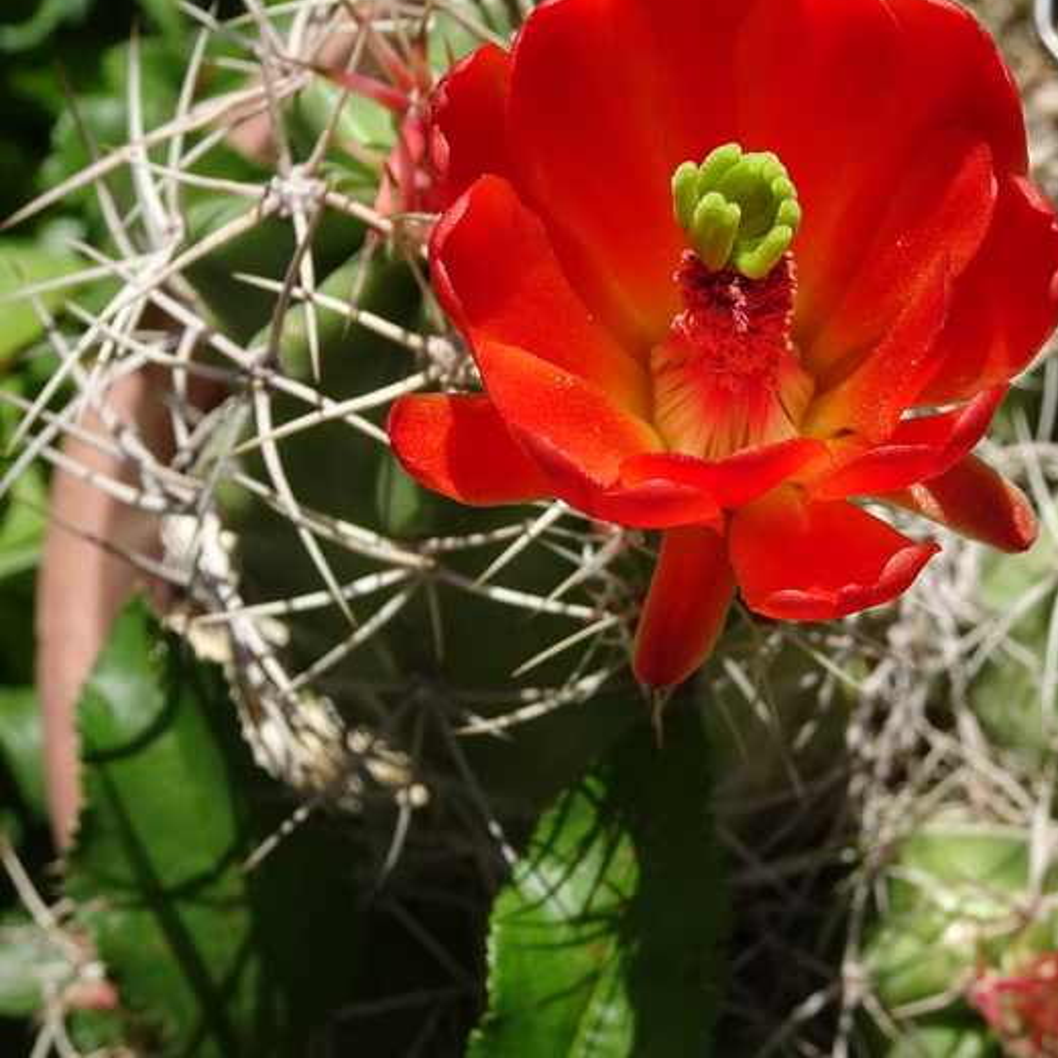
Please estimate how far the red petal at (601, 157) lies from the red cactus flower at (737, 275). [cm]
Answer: 1.4 centimetres
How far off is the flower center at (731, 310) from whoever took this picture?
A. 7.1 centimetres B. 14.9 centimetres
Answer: B
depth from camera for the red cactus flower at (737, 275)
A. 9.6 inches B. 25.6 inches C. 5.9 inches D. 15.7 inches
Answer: C
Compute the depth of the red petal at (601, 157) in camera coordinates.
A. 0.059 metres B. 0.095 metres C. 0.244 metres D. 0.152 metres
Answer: D
